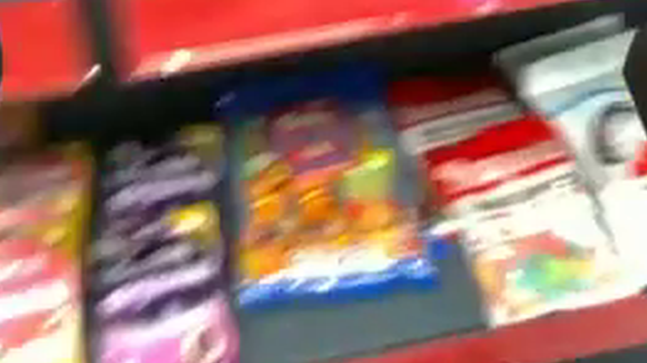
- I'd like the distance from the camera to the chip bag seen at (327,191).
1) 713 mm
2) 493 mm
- 1) 713 mm
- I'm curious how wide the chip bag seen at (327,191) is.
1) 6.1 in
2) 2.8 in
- 1) 6.1 in
